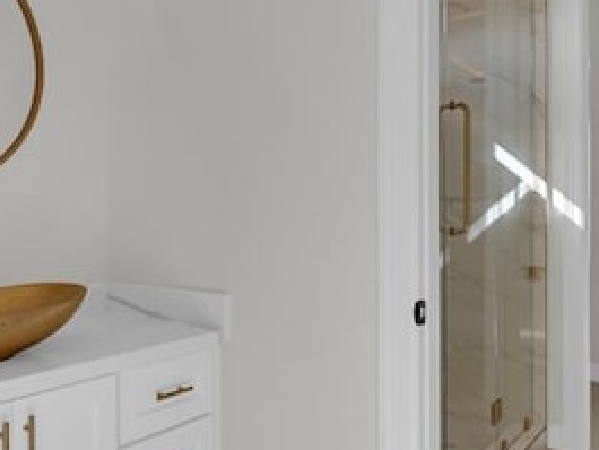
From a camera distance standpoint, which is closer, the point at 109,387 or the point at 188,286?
the point at 109,387

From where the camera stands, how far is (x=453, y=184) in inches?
88.7

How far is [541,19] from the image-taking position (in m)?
3.16

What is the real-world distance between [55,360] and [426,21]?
1.15m

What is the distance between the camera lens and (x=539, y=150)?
3172 mm

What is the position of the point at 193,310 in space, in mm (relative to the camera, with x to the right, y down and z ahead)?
(-321, 251, 1813)

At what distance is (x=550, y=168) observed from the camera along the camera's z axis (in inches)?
125

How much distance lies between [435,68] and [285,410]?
94 centimetres

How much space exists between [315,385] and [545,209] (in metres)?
2.01

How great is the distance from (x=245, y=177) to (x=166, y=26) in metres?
0.58

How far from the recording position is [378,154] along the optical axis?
1.48m

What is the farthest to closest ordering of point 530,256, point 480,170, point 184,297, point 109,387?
1. point 530,256
2. point 480,170
3. point 184,297
4. point 109,387

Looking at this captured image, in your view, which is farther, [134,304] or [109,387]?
[134,304]

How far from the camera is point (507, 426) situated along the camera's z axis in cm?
283

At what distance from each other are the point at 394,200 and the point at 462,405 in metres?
1.17

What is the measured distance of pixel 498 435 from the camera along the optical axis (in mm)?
2738

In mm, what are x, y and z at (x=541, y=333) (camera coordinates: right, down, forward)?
(1162, 525, 3191)

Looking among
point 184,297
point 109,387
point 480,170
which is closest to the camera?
point 109,387

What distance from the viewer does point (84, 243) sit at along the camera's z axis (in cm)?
201

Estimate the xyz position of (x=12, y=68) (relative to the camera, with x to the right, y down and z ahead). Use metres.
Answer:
(-0.88, -0.48, 1.80)

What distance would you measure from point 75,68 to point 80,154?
0.28m

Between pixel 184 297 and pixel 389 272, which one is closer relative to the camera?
pixel 389 272

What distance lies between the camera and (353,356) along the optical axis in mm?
1554
